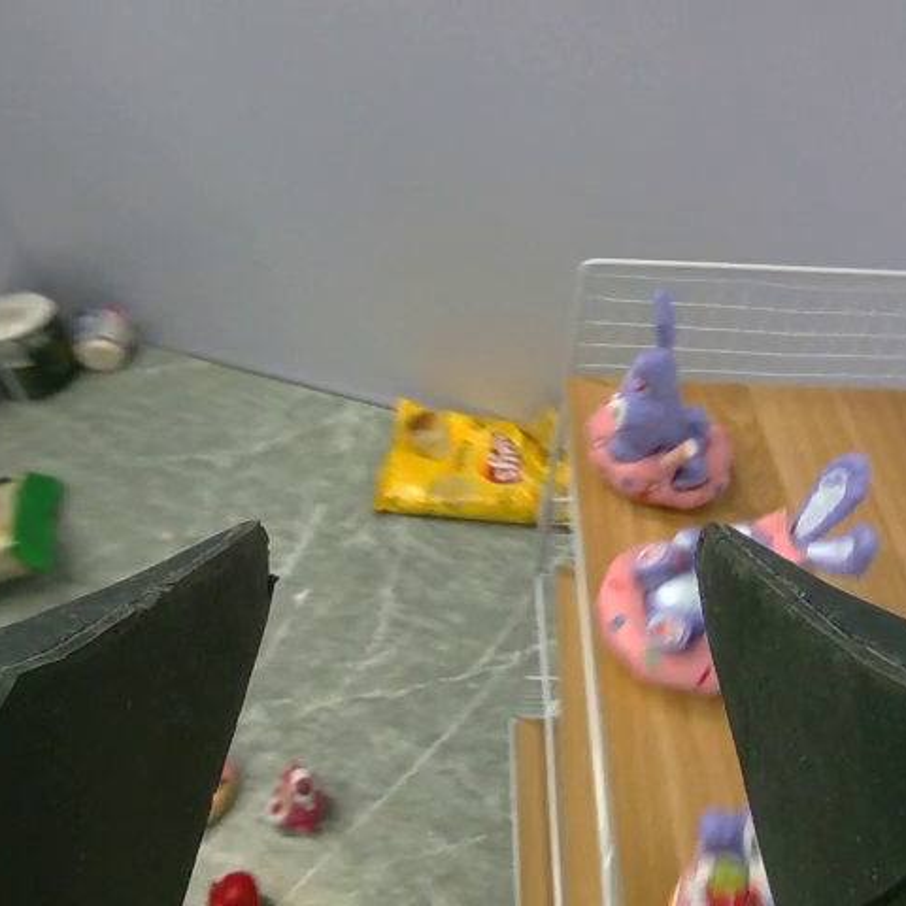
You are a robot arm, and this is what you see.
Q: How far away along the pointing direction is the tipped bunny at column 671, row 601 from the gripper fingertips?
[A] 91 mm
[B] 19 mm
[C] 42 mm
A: C
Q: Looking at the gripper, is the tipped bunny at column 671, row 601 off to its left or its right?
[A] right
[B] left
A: A
